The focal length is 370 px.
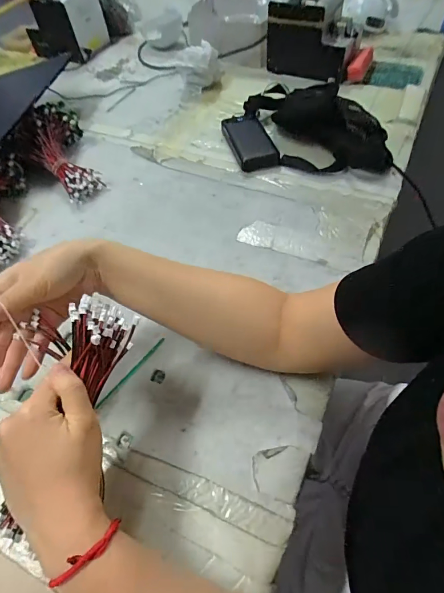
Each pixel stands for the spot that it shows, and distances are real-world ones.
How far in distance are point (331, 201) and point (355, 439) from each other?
39.6cm

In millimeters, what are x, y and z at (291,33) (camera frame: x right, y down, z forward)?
(157, -589, 830)

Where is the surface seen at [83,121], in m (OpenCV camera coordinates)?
(-0.303, -0.380, 0.807)

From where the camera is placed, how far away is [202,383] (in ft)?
1.476

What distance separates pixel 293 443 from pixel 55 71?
1.034 metres

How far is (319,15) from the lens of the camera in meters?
0.812

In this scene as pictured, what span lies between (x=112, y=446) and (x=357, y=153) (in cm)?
61.7

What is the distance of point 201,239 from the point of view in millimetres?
594

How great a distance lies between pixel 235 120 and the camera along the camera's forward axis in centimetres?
78.5

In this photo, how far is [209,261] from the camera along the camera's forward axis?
0.578m

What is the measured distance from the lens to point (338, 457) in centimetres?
60.2

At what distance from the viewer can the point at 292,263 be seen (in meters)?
0.552

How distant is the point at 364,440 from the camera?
1.992 ft

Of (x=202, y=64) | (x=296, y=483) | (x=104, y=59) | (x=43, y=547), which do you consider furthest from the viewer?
(x=104, y=59)

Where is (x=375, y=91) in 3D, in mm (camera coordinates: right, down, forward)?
(349, -465, 843)

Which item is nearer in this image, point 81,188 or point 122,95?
point 81,188

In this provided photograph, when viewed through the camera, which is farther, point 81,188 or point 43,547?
point 81,188

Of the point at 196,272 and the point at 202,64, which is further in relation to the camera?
the point at 202,64

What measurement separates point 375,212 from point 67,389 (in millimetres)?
530

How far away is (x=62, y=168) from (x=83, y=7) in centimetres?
52.3

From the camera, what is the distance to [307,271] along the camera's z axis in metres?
0.544

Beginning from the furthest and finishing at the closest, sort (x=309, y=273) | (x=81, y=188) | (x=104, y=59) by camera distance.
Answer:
(x=104, y=59) → (x=81, y=188) → (x=309, y=273)

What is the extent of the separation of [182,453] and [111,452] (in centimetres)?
8.0
